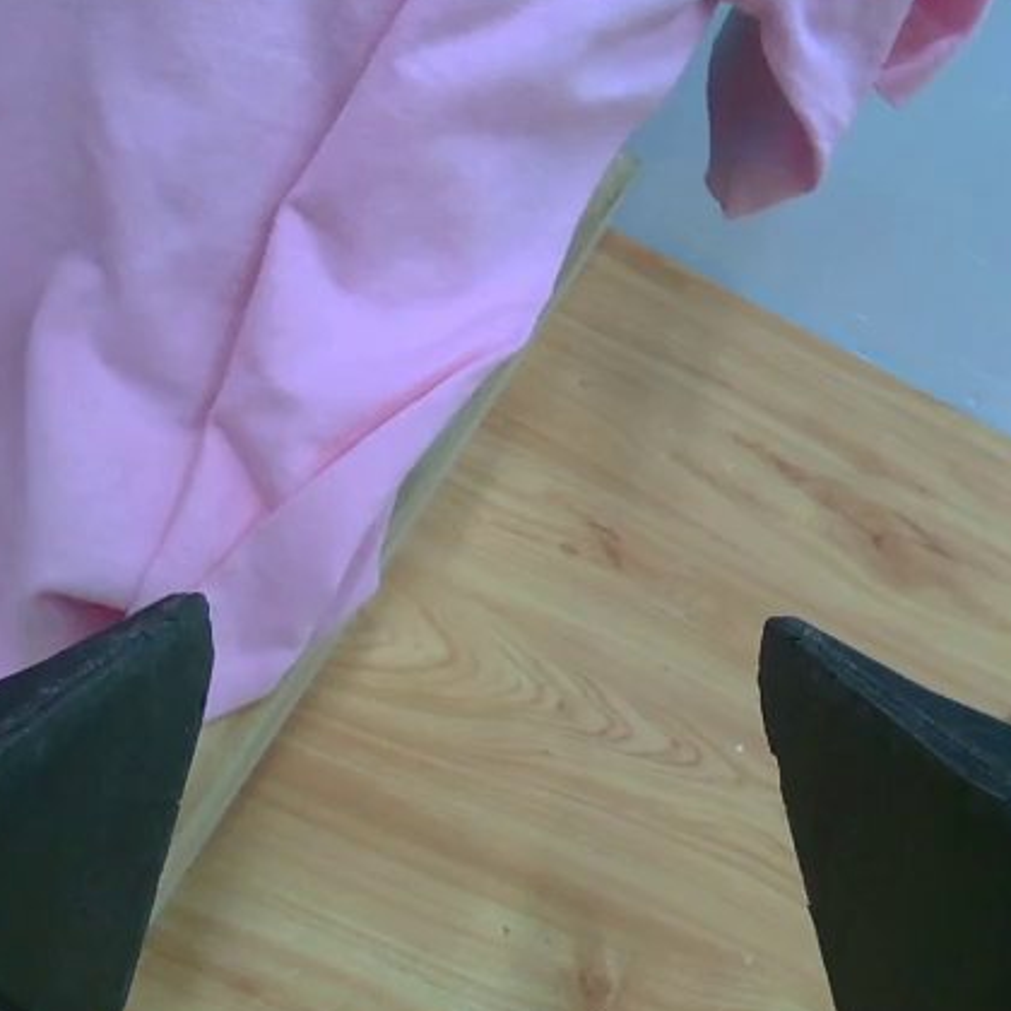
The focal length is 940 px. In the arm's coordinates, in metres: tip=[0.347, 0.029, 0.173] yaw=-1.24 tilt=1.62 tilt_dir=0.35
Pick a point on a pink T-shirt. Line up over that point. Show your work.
Pink T-shirt: pixel (121, 246)
Where the gripper would land: (283, 946)
Error right in the picture ~ -0.084 m
Error up in the picture ~ 0.107 m
Picture right, in the arm's axes = (cos(yaw), sin(yaw)) = (cos(-1.24), sin(-1.24)) = (0.325, -0.946)
Picture up, in the arm's axes = (-sin(yaw), cos(yaw)) = (0.946, 0.325)
Move = error right * picture right + error up * picture up = -0.084 * (0.325, -0.946) + 0.107 * (0.946, 0.325) = (0.074, 0.114) m
Target = tip + move = (0.347, 0.029) + (0.074, 0.114) = (0.421, 0.143) m
Length of the move = sqrt(0.074**2 + 0.114**2) = 0.136 m
Lined up before the move (within 0.02 m)? 0.136 >= 0.02, so no
